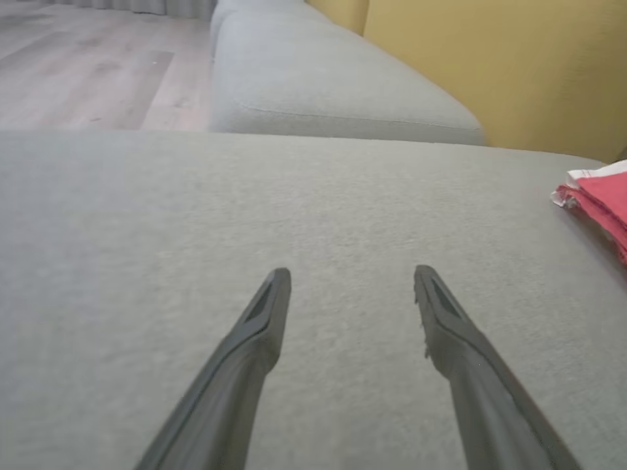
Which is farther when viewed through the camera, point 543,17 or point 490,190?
point 543,17

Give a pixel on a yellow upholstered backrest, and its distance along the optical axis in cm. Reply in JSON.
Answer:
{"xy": [520, 66], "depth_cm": 63.3}

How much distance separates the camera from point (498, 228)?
0.252 m

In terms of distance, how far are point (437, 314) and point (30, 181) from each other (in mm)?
290

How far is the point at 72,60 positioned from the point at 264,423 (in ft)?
7.135

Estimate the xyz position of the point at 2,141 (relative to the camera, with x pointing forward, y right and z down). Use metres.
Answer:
(0.291, -0.264, -0.080)

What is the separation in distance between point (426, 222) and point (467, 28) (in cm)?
81.3

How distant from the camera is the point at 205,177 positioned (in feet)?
0.870

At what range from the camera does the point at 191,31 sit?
2.618m

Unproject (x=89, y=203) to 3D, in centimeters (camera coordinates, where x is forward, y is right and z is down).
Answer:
(22.7, -14.8, -2.0)

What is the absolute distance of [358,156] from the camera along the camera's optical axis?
33.1cm

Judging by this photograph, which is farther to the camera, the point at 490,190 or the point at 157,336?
the point at 490,190

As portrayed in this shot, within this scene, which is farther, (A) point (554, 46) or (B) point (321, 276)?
(A) point (554, 46)

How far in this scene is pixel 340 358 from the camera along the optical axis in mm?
154

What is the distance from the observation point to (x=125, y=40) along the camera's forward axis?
83.96 inches

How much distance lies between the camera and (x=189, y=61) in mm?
1949

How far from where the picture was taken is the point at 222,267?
191mm

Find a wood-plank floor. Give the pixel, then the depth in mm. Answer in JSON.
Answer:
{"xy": [30, 71], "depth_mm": 1518}

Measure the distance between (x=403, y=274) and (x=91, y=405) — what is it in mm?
168
